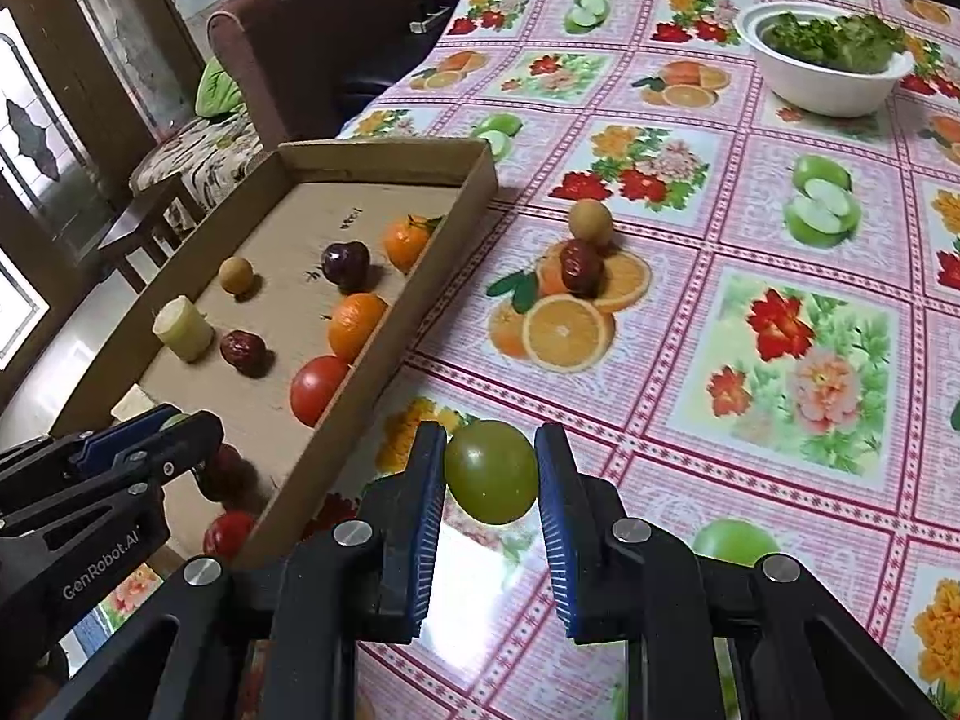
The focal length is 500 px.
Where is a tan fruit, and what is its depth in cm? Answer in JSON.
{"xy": [590, 222], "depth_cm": 25.9}
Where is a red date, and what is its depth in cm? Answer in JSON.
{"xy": [581, 267], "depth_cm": 24.6}
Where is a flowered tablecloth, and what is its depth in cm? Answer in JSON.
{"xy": [800, 269], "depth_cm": 22.3}
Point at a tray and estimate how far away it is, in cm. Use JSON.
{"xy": [392, 151], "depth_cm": 34.6}
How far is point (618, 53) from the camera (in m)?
0.425
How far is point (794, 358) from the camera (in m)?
0.194
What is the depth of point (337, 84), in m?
1.366
